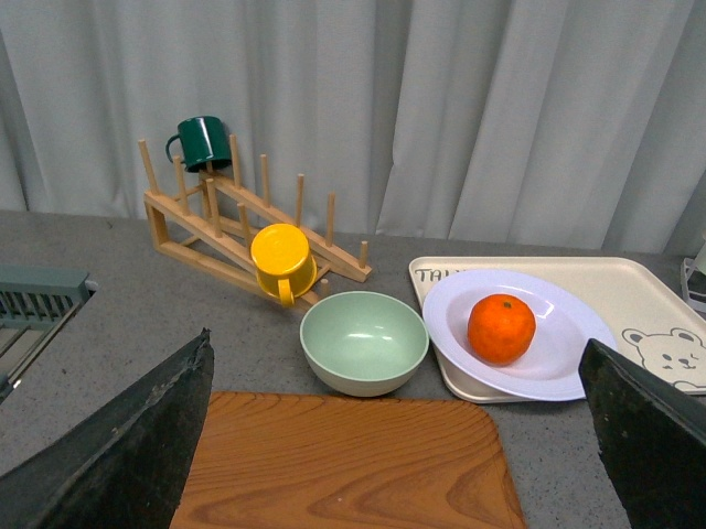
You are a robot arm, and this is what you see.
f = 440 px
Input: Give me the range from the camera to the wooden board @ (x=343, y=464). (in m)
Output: ~0.380 meters
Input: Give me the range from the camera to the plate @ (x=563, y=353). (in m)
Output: ~0.528 meters
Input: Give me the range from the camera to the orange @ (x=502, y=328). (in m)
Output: ~0.467 meters
